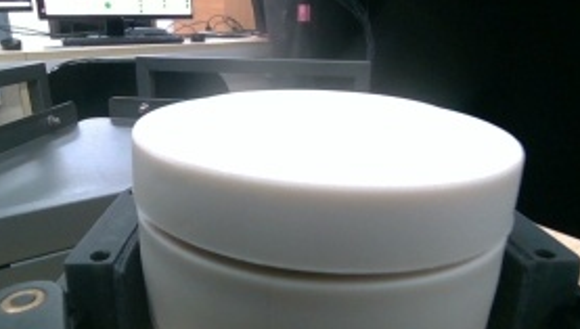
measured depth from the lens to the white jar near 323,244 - 2.2 in.
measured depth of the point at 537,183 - 52.1 in.
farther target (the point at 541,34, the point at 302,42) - The point at 302,42.
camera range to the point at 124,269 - 2.8 in.
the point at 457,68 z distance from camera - 56.2 in.
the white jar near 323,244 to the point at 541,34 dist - 54.3 in.
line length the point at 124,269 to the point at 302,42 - 62.4 in.
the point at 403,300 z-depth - 2.4 in.
